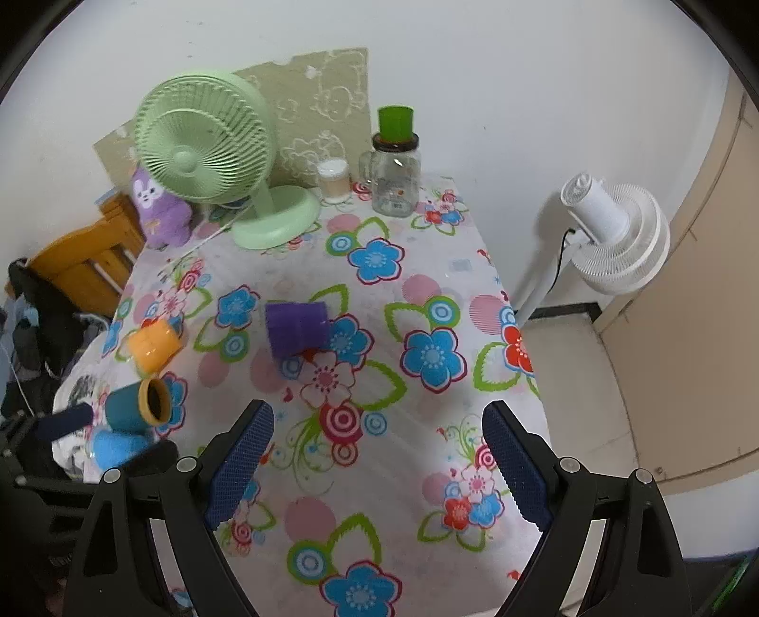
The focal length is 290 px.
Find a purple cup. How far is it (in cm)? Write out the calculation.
Pixel: (297, 328)
Opposite edges: (267, 332), (328, 321)
Apparent size = √((328 - 267)² + (332 - 321)²) = 62 px
Real size ≈ 7.0 cm
Distance = focal length × real size / apparent size = 290 × 7.0 / 62 = 32.7 cm
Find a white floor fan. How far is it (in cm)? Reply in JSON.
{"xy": [612, 238], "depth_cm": 46.1}
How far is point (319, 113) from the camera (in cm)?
42.1
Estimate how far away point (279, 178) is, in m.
0.526
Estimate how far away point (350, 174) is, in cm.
53.8
